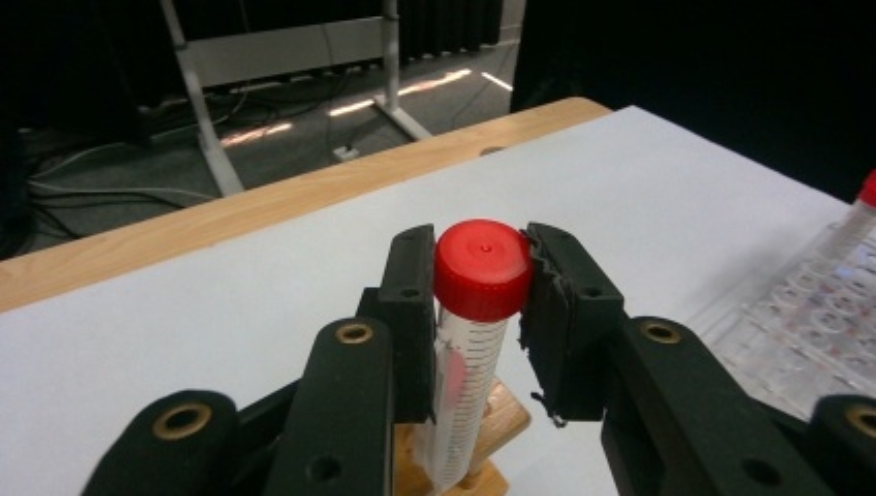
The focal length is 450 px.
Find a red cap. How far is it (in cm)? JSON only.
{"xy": [482, 251], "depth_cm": 8.3}
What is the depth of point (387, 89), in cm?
187.0
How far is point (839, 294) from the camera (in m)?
0.293
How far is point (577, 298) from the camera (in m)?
0.067
